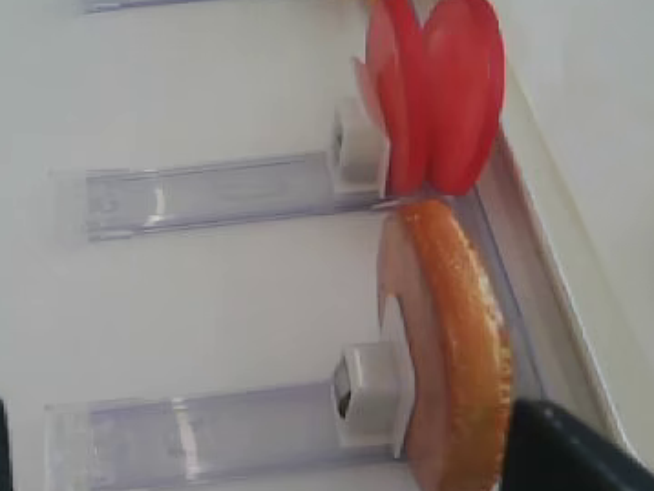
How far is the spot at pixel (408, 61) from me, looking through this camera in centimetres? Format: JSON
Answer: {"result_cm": 34.2}
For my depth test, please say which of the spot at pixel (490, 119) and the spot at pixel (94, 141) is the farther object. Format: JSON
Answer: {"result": "spot at pixel (94, 141)"}
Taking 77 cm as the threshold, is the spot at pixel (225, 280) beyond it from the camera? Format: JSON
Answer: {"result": false}
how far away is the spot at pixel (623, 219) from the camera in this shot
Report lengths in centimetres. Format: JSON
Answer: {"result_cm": 39.8}
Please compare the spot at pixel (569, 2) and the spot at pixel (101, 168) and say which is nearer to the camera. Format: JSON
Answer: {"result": "spot at pixel (101, 168)"}
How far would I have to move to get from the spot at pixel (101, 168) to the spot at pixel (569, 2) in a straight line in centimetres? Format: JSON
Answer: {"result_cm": 25.6}
